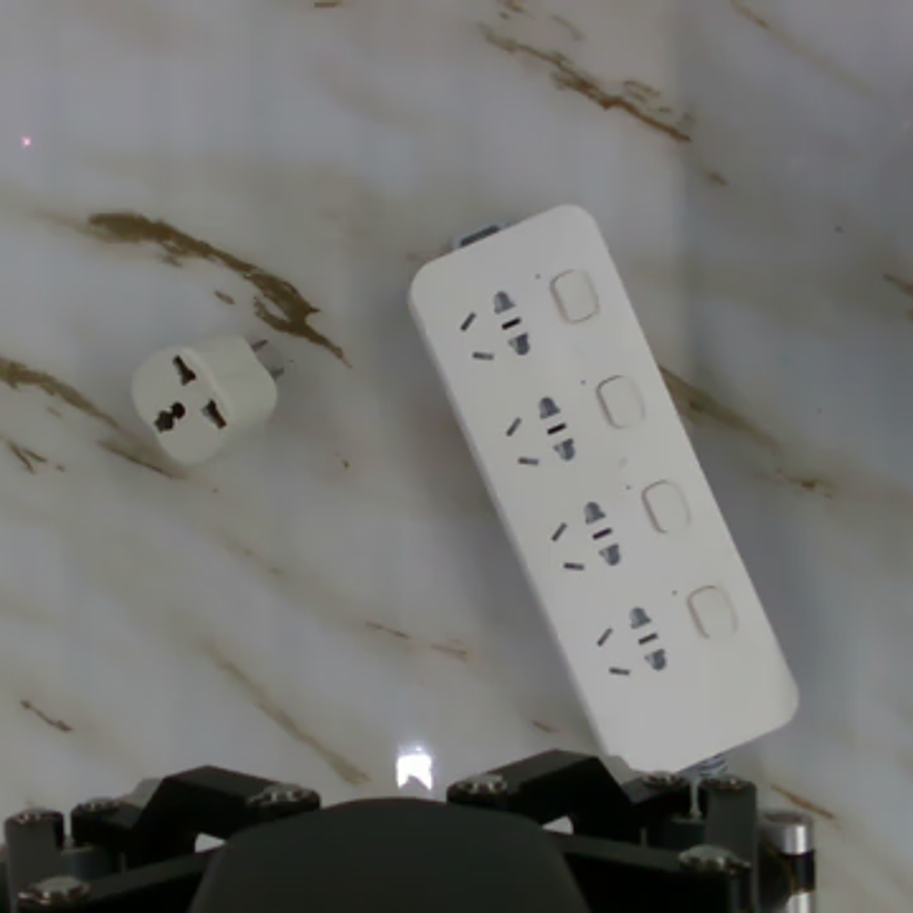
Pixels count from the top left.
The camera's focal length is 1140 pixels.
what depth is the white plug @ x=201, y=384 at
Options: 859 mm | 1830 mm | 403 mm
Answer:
403 mm
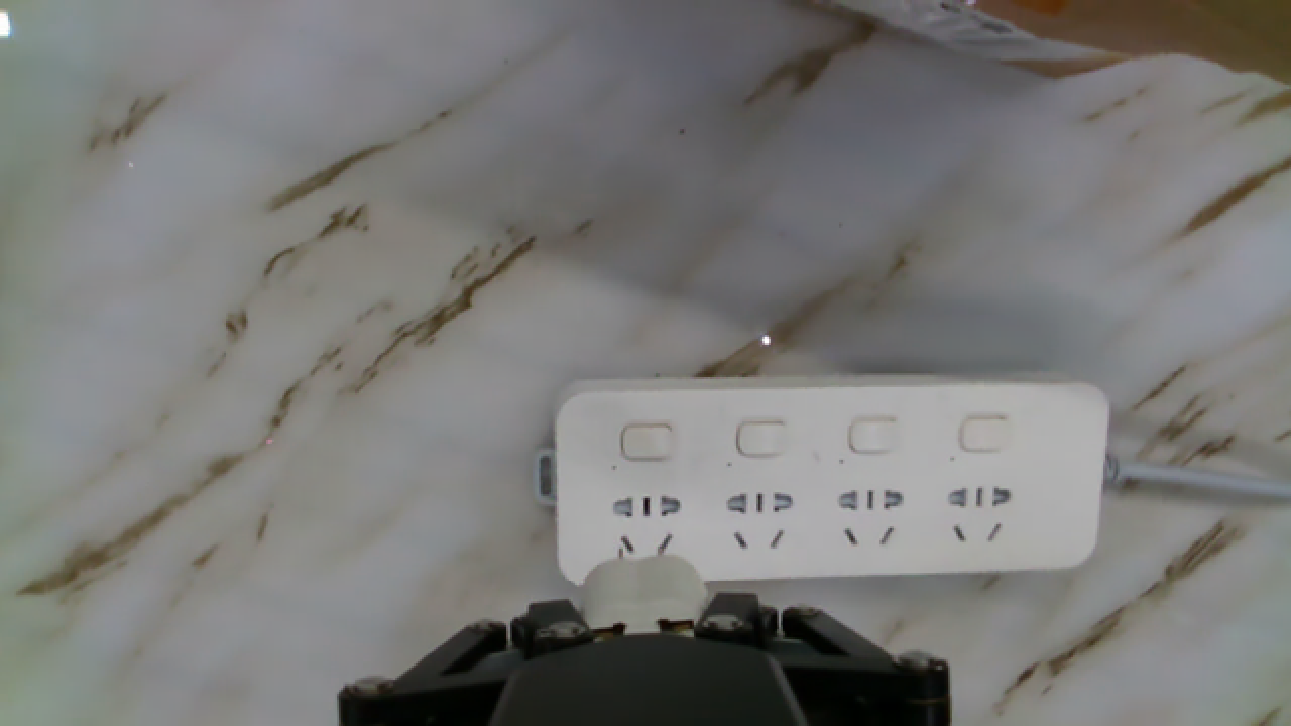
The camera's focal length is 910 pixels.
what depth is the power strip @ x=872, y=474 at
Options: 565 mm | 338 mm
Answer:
338 mm
